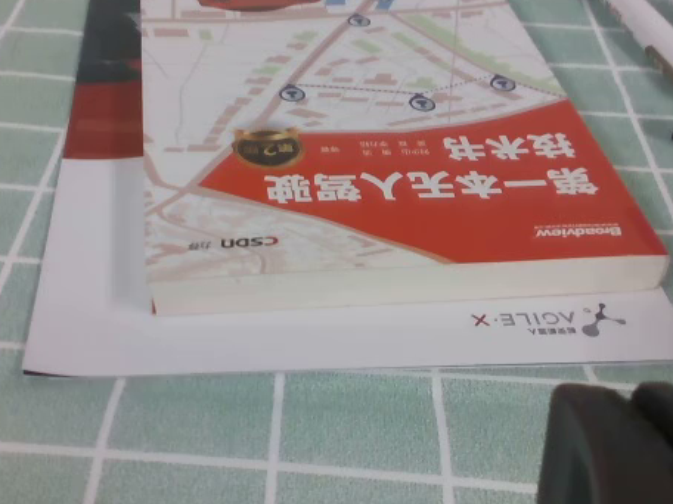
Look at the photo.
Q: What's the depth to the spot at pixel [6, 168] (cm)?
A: ~37.2 centimetres
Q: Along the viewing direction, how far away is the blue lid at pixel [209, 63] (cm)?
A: not visible
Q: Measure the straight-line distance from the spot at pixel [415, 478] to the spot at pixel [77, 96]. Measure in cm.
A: ~24.8 centimetres
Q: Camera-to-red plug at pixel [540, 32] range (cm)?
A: red plug not found
